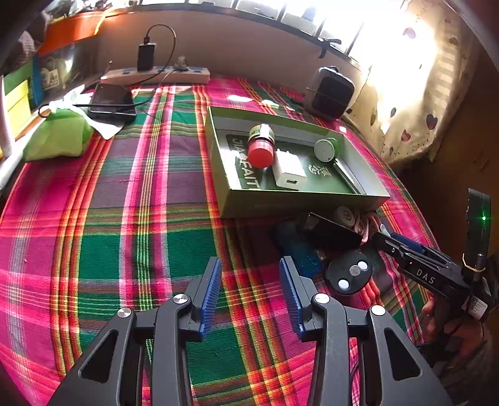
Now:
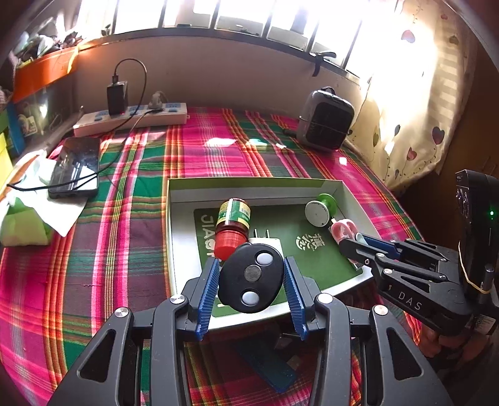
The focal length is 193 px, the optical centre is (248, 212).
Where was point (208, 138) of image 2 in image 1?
[229, 95]
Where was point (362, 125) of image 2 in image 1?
[361, 106]
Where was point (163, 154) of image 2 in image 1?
[193, 99]
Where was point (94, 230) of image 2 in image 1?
[133, 143]
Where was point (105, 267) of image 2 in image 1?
[144, 167]
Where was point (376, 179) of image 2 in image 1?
[372, 149]
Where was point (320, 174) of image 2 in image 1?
hidden
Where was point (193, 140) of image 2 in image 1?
[217, 94]
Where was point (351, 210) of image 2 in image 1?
[351, 156]
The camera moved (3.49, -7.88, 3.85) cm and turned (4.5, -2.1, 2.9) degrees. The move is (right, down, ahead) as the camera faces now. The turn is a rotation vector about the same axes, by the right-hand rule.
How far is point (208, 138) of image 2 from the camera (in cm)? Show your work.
In image 1: (229, 95)
Lens distortion: too large to triangulate
Estimated depth ~ 32.6 cm
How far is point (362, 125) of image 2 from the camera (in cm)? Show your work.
In image 1: (361, 106)
Lens distortion: too large to triangulate
Estimated depth ~ 53.7 cm
